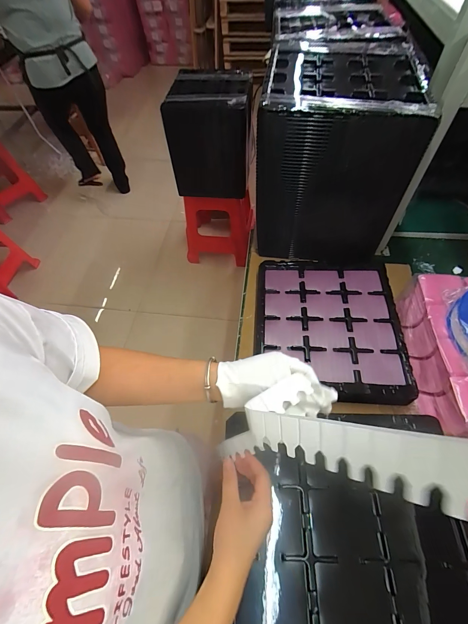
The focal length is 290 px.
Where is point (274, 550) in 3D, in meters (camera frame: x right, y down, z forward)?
(0.054, 0.324, 0.396)

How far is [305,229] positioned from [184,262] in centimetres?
129.8

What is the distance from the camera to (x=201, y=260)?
6.062 ft

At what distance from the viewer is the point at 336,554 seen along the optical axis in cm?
39.0

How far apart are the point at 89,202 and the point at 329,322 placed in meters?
2.002

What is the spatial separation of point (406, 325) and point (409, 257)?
0.828 feet

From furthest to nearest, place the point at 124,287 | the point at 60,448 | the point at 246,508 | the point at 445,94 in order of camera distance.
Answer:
1. the point at 124,287
2. the point at 445,94
3. the point at 246,508
4. the point at 60,448

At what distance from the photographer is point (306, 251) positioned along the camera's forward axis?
3.007 ft

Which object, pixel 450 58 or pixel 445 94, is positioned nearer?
pixel 445 94

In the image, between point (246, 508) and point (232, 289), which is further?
point (232, 289)

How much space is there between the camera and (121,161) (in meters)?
1.882

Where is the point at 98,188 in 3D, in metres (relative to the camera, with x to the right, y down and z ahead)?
(-1.010, -0.923, 2.180)

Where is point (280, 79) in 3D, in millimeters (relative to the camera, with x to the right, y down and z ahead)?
(103, -513, 642)

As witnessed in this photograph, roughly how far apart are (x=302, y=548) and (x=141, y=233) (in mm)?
2056

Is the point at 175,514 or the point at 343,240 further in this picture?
the point at 343,240

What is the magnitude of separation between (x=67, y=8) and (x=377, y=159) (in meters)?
1.707

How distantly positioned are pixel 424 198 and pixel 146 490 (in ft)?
3.749

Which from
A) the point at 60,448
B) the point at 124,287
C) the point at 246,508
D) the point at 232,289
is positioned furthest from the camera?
the point at 124,287

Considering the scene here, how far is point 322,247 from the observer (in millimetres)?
890

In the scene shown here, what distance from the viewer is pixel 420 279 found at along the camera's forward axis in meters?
0.648

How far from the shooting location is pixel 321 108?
54.6 centimetres

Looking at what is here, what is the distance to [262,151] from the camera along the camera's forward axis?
2.189ft

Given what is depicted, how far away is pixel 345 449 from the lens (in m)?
0.179
